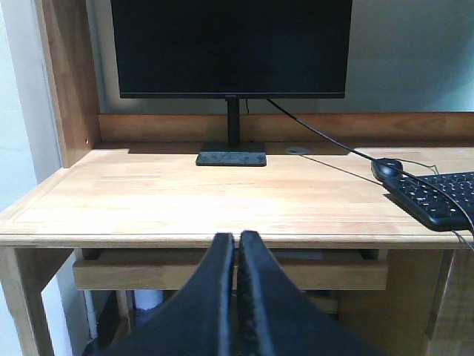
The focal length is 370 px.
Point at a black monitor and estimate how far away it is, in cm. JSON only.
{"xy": [231, 49], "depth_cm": 82.7}
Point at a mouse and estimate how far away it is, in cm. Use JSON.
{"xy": [387, 169], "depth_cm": 76.6}
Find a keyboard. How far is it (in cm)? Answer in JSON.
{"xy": [437, 197], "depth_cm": 63.4}
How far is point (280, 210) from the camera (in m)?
0.65
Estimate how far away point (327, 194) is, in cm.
71.8
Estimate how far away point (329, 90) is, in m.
0.84
